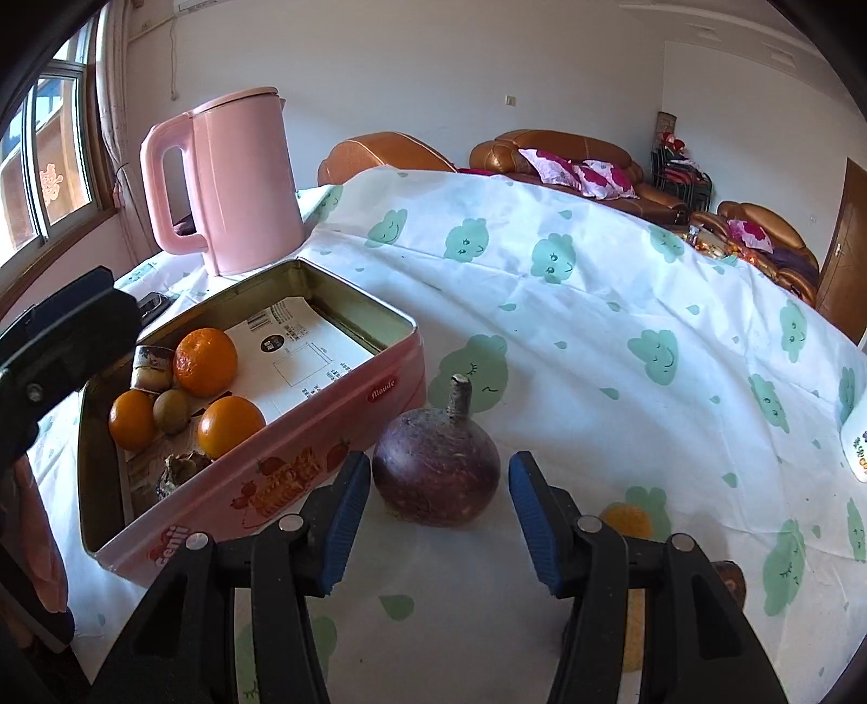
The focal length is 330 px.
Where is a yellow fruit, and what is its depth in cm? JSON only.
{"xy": [628, 522], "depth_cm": 11.0}
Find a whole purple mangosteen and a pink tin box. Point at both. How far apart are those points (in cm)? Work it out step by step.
Whole purple mangosteen: at (436, 471), depth ≈ 10.9 cm
Pink tin box: at (282, 477), depth ≈ 12.6 cm
Offset across the image ≈ 6.7 cm
Depth offset = 12.6 - 10.9 = 1.7 cm
Total distance = sqrt(offset across the image^2 + depth offset^2) = sqrt(6.7^2 + 1.7^2) = 6.9 cm
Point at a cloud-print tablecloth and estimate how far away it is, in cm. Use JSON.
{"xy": [596, 302], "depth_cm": 26.1}
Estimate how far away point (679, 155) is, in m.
2.402
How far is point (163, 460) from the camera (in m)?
0.147
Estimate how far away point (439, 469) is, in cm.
11.0
